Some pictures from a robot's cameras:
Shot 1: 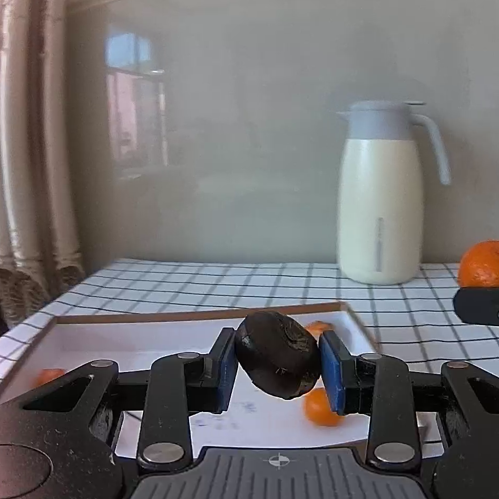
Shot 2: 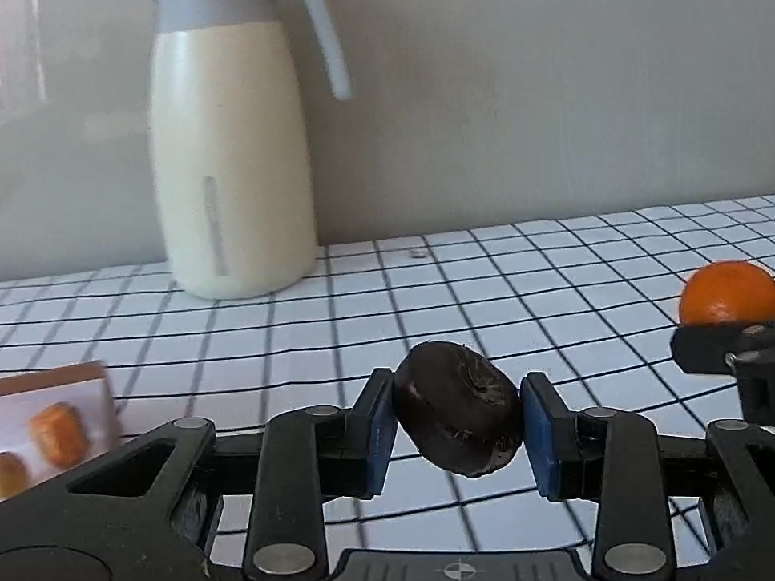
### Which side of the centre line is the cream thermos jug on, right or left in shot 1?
right

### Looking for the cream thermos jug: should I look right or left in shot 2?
left

